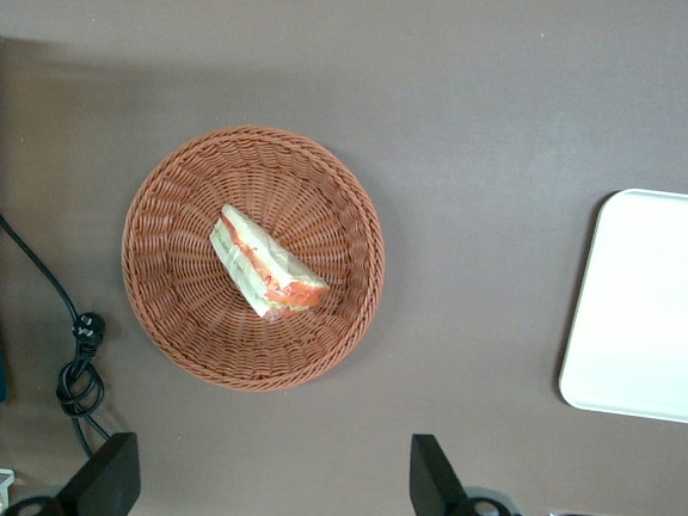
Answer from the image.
Q1. Could a parallel gripper set to 54 cm close around the round reddish-brown wicker basket?
A) Yes B) No
A1. A

Q2. how far away is the cream rectangular tray from the camera in this shot
A) 32 cm B) 19 cm C) 54 cm D) 11 cm
A2. C

Q3. ok so the round reddish-brown wicker basket and the sandwich, which one is further away from the camera in this shot
A) the sandwich B) the round reddish-brown wicker basket
A3. B

